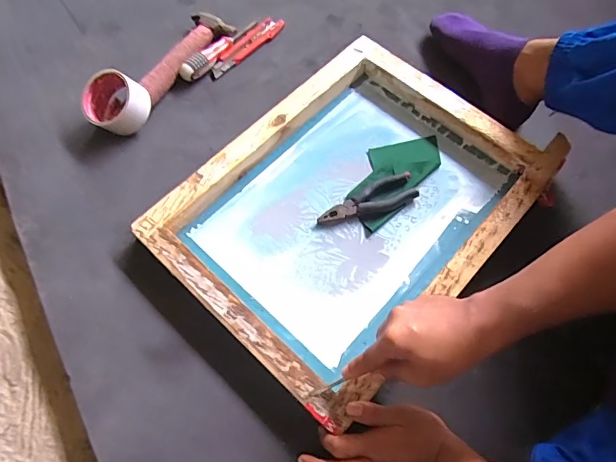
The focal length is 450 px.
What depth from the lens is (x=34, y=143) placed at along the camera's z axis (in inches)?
26.81

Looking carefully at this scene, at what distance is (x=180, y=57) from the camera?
71.2 centimetres

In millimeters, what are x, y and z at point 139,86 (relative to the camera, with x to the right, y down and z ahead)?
(-245, -211, 670)

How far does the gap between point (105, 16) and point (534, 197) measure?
29.20 inches

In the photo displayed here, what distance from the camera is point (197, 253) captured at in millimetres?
610

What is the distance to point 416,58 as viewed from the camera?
0.746 meters

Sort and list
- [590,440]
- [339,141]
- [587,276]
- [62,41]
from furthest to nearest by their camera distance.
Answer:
1. [62,41]
2. [339,141]
3. [590,440]
4. [587,276]

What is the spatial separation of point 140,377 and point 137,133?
0.351 m

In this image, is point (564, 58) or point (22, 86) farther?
point (22, 86)

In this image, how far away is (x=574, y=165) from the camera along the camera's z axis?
65.4cm

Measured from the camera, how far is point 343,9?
787 millimetres

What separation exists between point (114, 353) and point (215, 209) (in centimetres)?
22.2

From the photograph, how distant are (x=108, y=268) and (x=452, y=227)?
0.466m

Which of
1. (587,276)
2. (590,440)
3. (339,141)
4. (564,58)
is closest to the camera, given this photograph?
(587,276)

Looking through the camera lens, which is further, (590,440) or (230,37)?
(230,37)

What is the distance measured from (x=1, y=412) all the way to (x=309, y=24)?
2.357 feet

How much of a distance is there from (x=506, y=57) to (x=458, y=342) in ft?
1.502

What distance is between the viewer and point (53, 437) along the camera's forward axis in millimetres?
559

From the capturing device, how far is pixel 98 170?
66.5cm

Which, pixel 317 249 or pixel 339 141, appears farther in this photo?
pixel 339 141

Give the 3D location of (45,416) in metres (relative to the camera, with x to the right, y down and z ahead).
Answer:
(-0.319, 0.227, 0.569)

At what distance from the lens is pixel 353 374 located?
48.0 cm

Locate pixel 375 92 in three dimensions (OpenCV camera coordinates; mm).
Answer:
(107, -220, 699)
